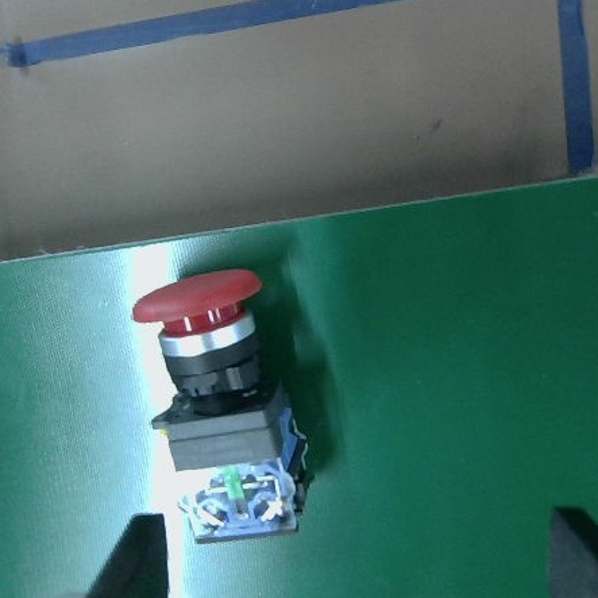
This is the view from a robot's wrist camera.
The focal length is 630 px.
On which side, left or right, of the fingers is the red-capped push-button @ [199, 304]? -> left
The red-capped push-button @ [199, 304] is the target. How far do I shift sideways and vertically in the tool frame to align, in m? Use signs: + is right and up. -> (-0.043, 0.053)
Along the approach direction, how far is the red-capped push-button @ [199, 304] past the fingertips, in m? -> 0.028
